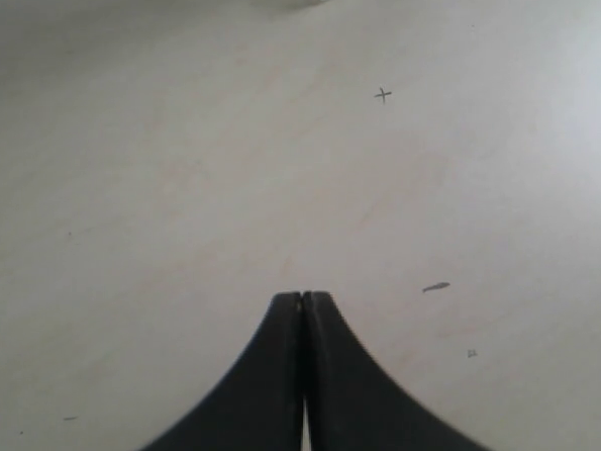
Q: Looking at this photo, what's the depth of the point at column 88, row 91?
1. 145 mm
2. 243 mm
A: 2.
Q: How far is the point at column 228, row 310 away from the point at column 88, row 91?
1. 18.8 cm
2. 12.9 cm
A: 2.
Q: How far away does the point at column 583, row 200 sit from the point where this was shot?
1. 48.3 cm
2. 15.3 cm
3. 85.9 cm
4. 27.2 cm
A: 4.
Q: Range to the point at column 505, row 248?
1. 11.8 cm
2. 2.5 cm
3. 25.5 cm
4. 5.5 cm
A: 3.
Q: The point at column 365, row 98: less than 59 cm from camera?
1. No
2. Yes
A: 2.
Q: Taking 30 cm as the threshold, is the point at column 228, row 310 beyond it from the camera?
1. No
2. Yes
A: 1.
